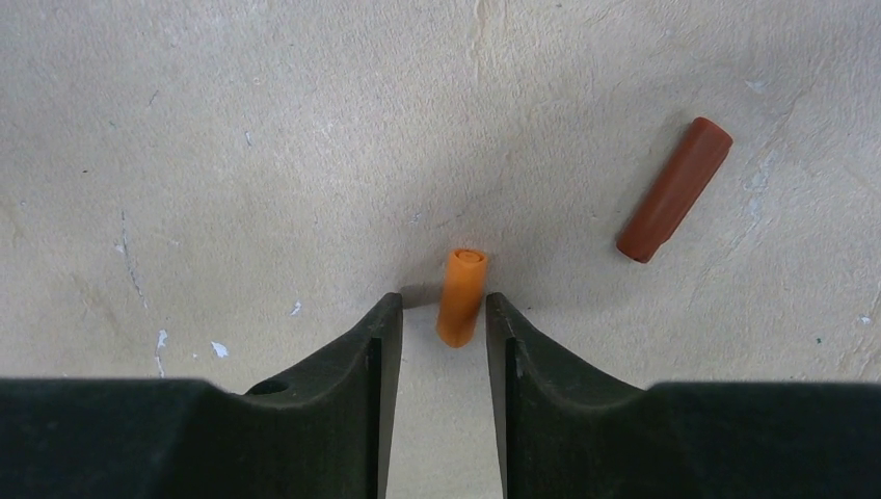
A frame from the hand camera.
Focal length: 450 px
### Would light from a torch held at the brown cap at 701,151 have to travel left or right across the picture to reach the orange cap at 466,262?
left

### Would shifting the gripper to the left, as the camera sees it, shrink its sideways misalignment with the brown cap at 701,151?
no

